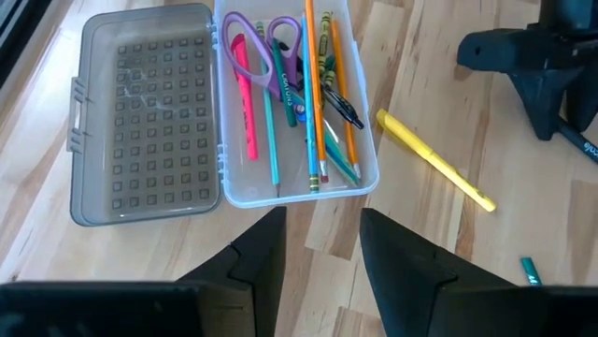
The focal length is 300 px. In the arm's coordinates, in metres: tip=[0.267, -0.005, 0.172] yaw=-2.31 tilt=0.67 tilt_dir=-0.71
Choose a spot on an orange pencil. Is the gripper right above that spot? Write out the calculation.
Orange pencil: pixel (319, 116)
Where the gripper would land: (317, 252)
Gap right in the image ~ 0.003 m
Gap up in the image ~ 0.119 m
Image right, in the arm's axes = (cos(yaw), sin(yaw)) = (cos(-2.31), sin(-2.31)) = (-0.674, -0.739)
Image up, in the arm's axes = (-sin(yaw), cos(yaw)) = (0.739, -0.674)
Move = gap right * image right + gap up * image up = 0.003 * (-0.674, -0.739) + 0.119 * (0.739, -0.674) = (0.086, -0.082) m
New position = tip + move = (0.267, -0.005) + (0.086, -0.082) = (0.353, -0.087) m
Length of the move = sqrt(0.086**2 + (-0.082)**2) = 0.119 m
Lined up (within 0.02 m)? 0.119 >= 0.02, so no
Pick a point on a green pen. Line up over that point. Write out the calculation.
Green pen: pixel (285, 89)
Where the gripper would land: (317, 252)
Gap right in the image ~ -0.028 m
Gap up in the image ~ 0.149 m
Image right, in the arm's axes = (cos(yaw), sin(yaw)) = (cos(-2.31), sin(-2.31)) = (-0.674, -0.739)
Image up, in the arm's axes = (-sin(yaw), cos(yaw)) = (0.739, -0.674)
Move = gap right * image right + gap up * image up = -0.028 * (-0.674, -0.739) + 0.149 * (0.739, -0.674) = (0.129, -0.080) m
New position = tip + move = (0.267, -0.005) + (0.129, -0.080) = (0.396, -0.085) m
Length of the move = sqrt(0.129**2 + (-0.080)**2) = 0.152 m
Already lined up (within 0.02 m)? 0.152 >= 0.02, so no
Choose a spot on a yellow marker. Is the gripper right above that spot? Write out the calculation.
Yellow marker: pixel (393, 125)
Where the gripper would land: (317, 252)
Gap right in the image ~ 0.075 m
Gap up in the image ~ 0.115 m
Image right, in the arm's axes = (cos(yaw), sin(yaw)) = (cos(-2.31), sin(-2.31)) = (-0.674, -0.739)
Image up, in the arm's axes = (-sin(yaw), cos(yaw)) = (0.739, -0.674)
Move = gap right * image right + gap up * image up = 0.075 * (-0.674, -0.739) + 0.115 * (0.739, -0.674) = (0.034, -0.133) m
New position = tip + move = (0.267, -0.005) + (0.034, -0.133) = (0.301, -0.138) m
Length of the move = sqrt(0.034**2 + (-0.133)**2) = 0.137 m
Lined up (within 0.02 m)? 0.137 >= 0.02, so no
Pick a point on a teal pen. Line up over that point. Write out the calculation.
Teal pen: pixel (260, 24)
Where the gripper would land: (317, 252)
Gap right in the image ~ -0.058 m
Gap up in the image ~ 0.238 m
Image right, in the arm's axes = (cos(yaw), sin(yaw)) = (cos(-2.31), sin(-2.31)) = (-0.674, -0.739)
Image up, in the arm's axes = (-sin(yaw), cos(yaw)) = (0.739, -0.674)
Move = gap right * image right + gap up * image up = -0.058 * (-0.674, -0.739) + 0.238 * (0.739, -0.674) = (0.215, -0.118) m
New position = tip + move = (0.267, -0.005) + (0.215, -0.118) = (0.482, -0.123) m
Length of the move = sqrt(0.215**2 + (-0.118)**2) = 0.245 m
Already lined up (within 0.02 m)? 0.245 >= 0.02, so no
